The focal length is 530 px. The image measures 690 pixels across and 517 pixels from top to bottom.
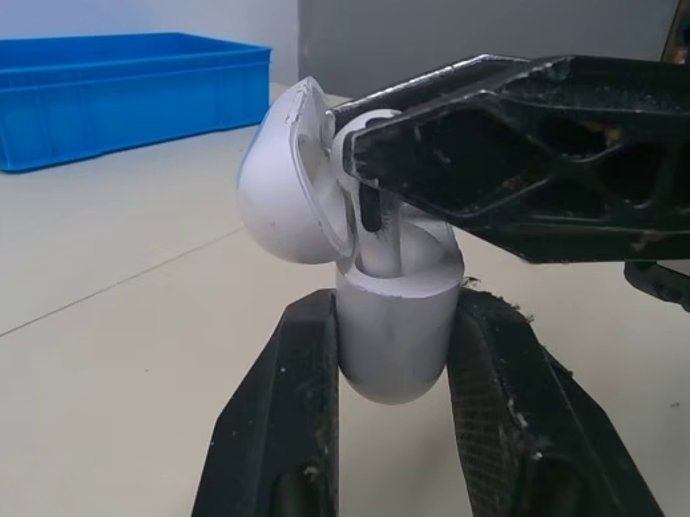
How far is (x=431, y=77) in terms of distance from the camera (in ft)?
0.25

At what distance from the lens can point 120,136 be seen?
50.4cm

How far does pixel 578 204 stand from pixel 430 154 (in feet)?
0.07

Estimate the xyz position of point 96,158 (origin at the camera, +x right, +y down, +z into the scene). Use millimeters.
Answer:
(-227, -91, 479)

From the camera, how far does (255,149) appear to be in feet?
0.24

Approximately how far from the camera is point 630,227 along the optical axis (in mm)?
69

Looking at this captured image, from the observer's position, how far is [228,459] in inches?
2.40

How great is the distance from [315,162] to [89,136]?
0.48 metres

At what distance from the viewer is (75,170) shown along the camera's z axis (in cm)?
44.6

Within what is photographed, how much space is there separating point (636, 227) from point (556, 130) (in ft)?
0.06

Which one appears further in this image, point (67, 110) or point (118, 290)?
point (67, 110)

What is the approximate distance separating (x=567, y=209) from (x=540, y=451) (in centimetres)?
3.2

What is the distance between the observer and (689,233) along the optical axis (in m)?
0.07

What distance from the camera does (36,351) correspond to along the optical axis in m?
0.23

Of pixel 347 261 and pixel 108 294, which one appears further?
pixel 108 294

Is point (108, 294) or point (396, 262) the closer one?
point (396, 262)

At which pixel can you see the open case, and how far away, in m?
(388,330), 0.079 m

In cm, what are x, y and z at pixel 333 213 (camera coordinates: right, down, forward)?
(-0.2, -0.6, 7.4)
